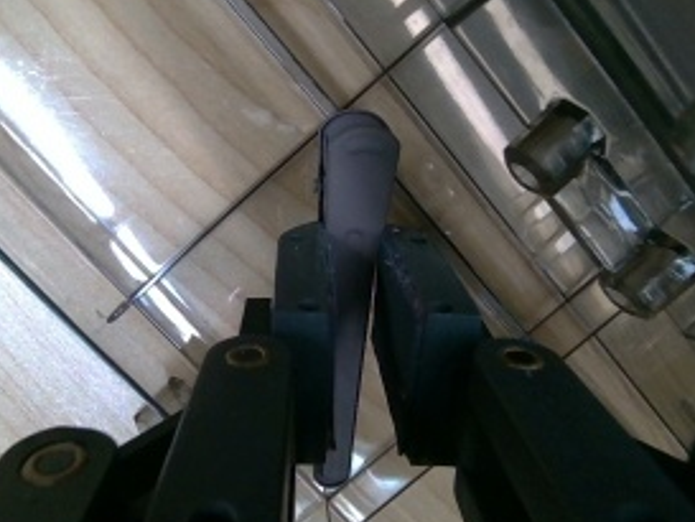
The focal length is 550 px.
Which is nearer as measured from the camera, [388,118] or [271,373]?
[271,373]

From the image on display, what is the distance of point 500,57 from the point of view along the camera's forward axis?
0.435ft

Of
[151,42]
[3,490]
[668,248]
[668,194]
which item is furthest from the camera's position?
[668,194]

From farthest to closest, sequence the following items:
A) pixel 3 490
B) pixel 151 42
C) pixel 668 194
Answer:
pixel 668 194, pixel 151 42, pixel 3 490

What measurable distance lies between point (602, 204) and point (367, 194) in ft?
0.115

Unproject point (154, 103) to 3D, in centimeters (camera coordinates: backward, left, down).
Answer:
(-12.3, 4.4, -3.6)

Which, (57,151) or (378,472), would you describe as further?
(378,472)

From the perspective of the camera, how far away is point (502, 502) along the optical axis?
0.069 meters

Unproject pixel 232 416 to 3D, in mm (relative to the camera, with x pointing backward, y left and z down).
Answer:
(-61, 13, 17)

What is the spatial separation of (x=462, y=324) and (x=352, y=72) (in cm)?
7.5

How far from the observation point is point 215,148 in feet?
0.415

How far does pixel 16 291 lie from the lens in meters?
0.125

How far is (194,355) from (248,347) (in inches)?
2.64

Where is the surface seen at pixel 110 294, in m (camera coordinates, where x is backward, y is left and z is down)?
(-0.128, 0.057, 0.008)

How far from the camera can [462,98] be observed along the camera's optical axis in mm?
133

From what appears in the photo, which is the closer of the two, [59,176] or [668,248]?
[668,248]

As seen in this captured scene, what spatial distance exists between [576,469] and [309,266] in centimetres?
4.5

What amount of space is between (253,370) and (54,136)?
0.285 ft

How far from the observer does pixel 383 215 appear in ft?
0.304

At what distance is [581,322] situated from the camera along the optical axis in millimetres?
147

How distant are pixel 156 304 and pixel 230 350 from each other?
6.6 centimetres

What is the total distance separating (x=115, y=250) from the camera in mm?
127

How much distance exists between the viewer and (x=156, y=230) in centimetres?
12.8
